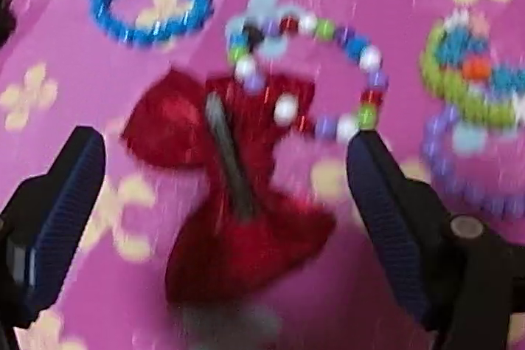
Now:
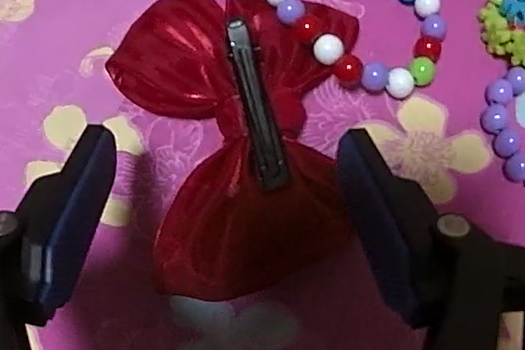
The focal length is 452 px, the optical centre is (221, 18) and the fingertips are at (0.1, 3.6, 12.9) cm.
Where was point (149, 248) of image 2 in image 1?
[162, 277]
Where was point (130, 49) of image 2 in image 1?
[137, 122]
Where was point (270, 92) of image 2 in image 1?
[243, 148]
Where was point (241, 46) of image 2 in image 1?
[217, 115]
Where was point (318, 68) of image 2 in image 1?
[278, 127]
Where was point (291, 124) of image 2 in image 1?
[262, 171]
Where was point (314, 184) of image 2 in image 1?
[279, 218]
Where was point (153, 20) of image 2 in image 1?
[152, 97]
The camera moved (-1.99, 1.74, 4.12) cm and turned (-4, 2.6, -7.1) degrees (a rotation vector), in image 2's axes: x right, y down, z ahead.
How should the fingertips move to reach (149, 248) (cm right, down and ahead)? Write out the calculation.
Match in image 1: (162, 277)
Lens distortion: too large to triangulate
Depth ≈ 12.4 cm
Right of the camera ≈ -2.2 cm
Down from the camera ≈ 7.0 cm
From the fingertips = (right, down, depth) - fingertips = (-2.2, 7.0, 12.4) - (0.1, 3.6, 12.9) = (-2.3, 3.4, -0.5) cm
Between the fingers? no
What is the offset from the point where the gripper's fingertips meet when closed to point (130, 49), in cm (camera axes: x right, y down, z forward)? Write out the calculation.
Match in image 1: (137, 122)
Lens distortion: too large to triangulate
Depth ≈ 15.5 cm
Right of the camera = (x - centre x) * depth / focal length = (130 - 221) * 15.5 / 452 = -3.1 cm
Down from the camera = (y - centre y) * depth / focal length = (49 - 18) * 15.5 / 452 = 1.1 cm
From the fingertips = (right, down, depth) - fingertips = (-3.1, 1.1, 15.5) - (0.1, 3.6, 12.9) = (-3.2, -2.5, 2.6) cm
Between the fingers? no
